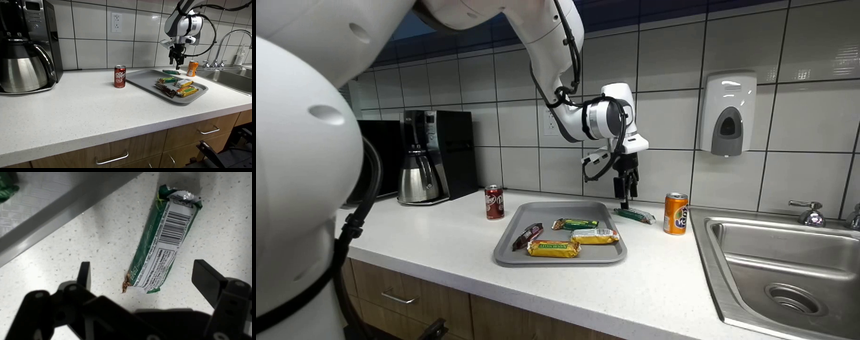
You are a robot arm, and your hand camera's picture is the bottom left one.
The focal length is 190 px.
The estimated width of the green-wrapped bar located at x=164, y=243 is 4.0 centimeters.
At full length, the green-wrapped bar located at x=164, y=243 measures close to 11.0 centimeters.
